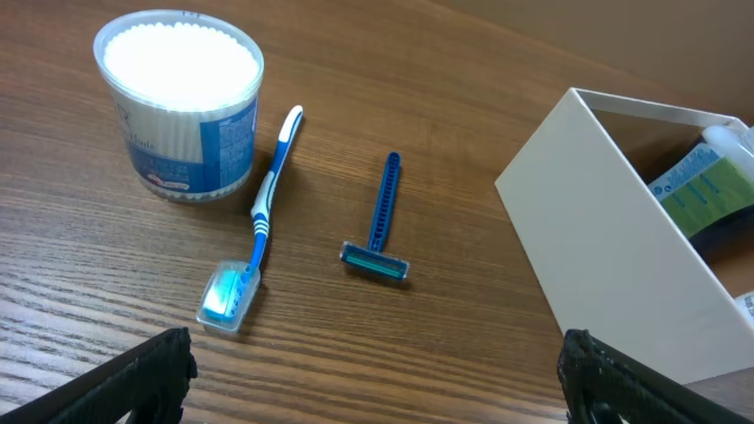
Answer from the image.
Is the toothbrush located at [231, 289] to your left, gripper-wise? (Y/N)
Y
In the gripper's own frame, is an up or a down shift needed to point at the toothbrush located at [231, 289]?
down
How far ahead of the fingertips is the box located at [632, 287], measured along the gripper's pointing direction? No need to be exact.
about 10 centimeters
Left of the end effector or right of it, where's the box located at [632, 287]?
right
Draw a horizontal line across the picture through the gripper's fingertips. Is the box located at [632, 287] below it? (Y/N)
N
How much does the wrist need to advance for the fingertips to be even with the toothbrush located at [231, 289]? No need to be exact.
about 9 centimeters
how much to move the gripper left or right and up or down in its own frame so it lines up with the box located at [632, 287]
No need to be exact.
14 centimeters to the right and 6 centimeters down
